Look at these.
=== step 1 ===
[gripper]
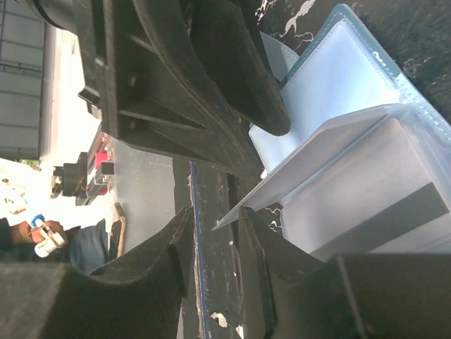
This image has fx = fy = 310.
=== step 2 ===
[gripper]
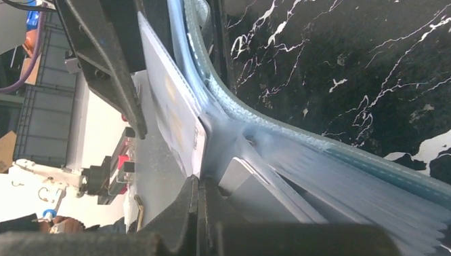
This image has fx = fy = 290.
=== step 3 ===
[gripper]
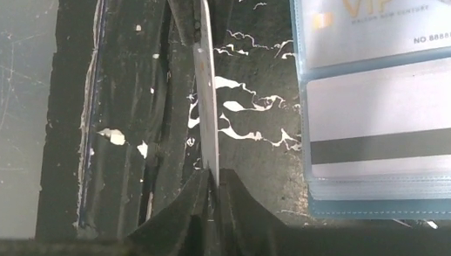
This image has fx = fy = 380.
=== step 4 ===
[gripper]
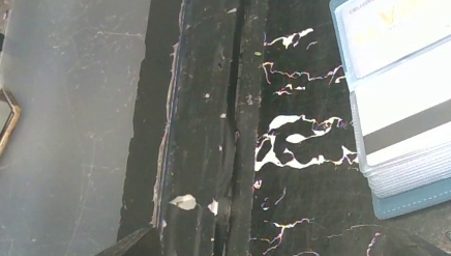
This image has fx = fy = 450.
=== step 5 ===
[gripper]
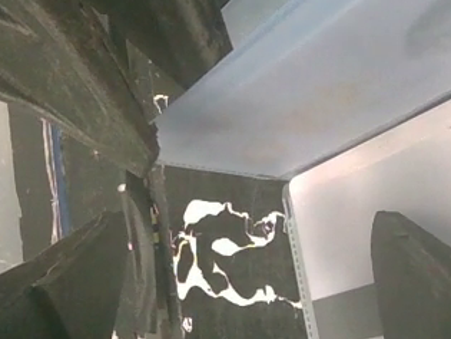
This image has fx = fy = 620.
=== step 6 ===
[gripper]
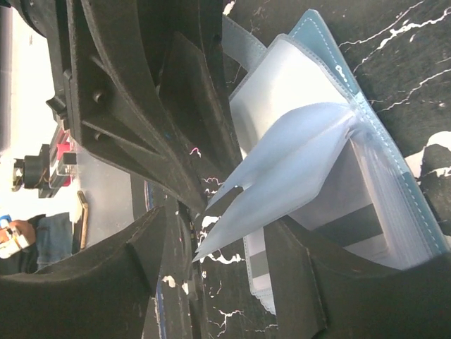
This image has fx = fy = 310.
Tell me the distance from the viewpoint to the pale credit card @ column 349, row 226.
13.3 cm
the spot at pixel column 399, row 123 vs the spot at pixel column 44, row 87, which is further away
The spot at pixel column 44, row 87
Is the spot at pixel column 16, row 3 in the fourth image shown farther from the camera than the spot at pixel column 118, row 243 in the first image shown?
Yes
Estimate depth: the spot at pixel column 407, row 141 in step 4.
22.6 cm
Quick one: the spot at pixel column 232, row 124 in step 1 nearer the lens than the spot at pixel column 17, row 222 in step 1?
Yes
